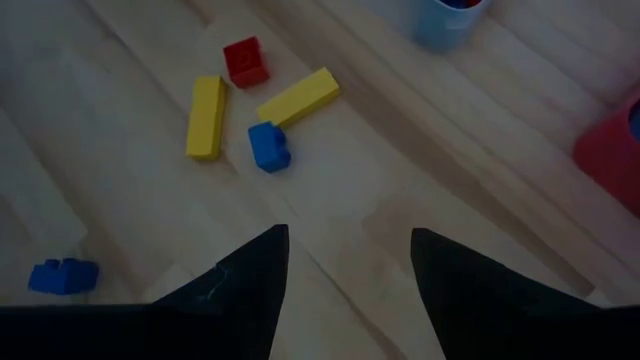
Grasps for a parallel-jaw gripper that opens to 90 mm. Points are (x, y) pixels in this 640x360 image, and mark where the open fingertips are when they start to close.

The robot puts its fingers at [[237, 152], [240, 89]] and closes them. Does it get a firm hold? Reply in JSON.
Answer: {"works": false, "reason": "finger_hits_object"}

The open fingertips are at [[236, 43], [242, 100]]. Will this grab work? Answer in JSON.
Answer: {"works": true}

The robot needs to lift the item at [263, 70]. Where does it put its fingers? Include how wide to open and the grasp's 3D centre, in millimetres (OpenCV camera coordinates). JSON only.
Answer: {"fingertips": [[222, 77], [278, 59]], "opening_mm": 54, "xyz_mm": [-68, -104, 296]}

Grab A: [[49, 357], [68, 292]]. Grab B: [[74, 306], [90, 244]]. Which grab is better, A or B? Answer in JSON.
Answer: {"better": "B", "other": "finger_hits_object"}

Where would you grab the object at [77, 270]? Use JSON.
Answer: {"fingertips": [[67, 301], [82, 246]]}

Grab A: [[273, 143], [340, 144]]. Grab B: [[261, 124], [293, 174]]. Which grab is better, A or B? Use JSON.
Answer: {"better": "B", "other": "finger_hits_object"}

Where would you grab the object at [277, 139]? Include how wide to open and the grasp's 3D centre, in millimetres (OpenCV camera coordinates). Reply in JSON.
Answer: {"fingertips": [[249, 158], [301, 143]], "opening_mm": 47, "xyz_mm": [-42, -26, 277]}

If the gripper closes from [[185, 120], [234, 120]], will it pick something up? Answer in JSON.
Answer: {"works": true}

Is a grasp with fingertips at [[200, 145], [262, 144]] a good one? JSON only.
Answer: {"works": false, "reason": "finger_hits_object"}

